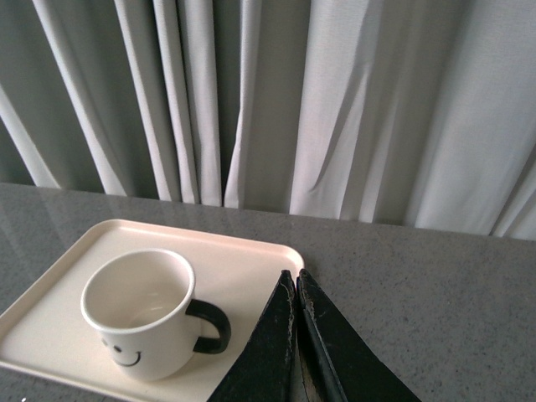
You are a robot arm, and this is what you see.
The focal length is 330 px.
the mug est. width (cm): 8.3
the mug depth estimate (cm): 35.5
the mug measured length (cm): 11.7
